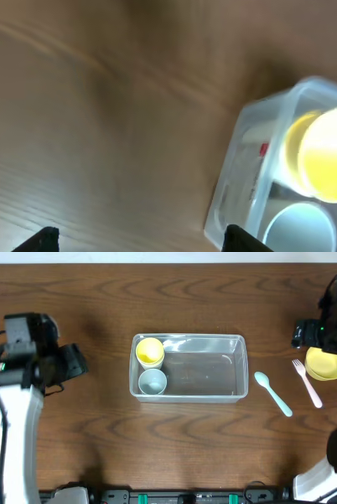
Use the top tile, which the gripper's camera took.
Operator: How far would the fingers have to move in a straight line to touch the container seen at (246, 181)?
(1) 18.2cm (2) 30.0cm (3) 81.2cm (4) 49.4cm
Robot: 1
